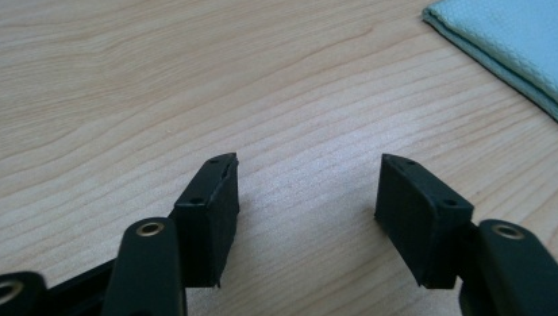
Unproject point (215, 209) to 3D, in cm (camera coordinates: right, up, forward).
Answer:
(-1.5, -1.3, 7.1)

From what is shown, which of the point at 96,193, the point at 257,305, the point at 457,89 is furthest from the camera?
the point at 457,89

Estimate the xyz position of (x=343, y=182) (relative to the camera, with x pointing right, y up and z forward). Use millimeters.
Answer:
(25, -10, 115)

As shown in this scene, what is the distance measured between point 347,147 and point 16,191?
13.3 centimetres

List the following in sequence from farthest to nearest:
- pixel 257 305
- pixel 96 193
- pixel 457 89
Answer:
pixel 457 89 > pixel 96 193 > pixel 257 305

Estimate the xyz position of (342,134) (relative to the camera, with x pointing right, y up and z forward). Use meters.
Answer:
(0.027, 0.010, 0.127)

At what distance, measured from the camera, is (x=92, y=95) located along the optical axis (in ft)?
0.46

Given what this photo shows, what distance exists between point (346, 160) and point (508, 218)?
6.2cm

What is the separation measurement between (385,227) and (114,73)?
14.4 cm

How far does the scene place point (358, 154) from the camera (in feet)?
0.40

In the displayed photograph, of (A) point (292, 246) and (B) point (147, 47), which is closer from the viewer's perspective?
(A) point (292, 246)

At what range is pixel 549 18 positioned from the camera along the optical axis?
164 mm

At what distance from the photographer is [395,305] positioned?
0.09 meters

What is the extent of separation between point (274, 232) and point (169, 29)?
0.430 feet

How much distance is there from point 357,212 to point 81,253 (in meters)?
0.10

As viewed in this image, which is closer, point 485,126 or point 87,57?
point 485,126

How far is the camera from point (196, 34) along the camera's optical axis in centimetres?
16.3

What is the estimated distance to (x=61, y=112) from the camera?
134 mm

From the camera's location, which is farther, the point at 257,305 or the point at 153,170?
the point at 153,170

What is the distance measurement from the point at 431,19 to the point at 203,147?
14.4cm

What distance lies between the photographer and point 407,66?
0.15 meters

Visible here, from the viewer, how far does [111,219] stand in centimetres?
10.8

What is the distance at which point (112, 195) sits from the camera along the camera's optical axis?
0.370 feet
